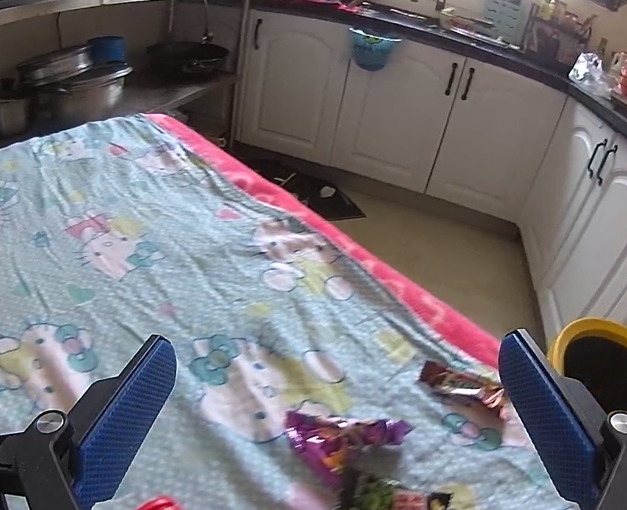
<question>Guess how far point [46, 48] is from the lens. (in cm)</question>
<answer>88.9</answer>
<question>For this image, determine the depth of point [379, 409]. (in cm)</question>
<answer>28.2</answer>
<question>nearer the camera? point [310, 261] or point [292, 101]</question>
<answer>point [310, 261]</answer>
<question>Which sits closer to the camera, point [206, 84] or point [76, 285], in this frame?</question>
<answer>point [76, 285]</answer>
<question>Kindly provide the distance between point [292, 101] and point [46, 48]. (in cm)</question>
<answer>96.0</answer>
<question>Give an estimate of the distance between point [338, 168] and point [76, 285]. (in cm)</question>
<answer>140.9</answer>
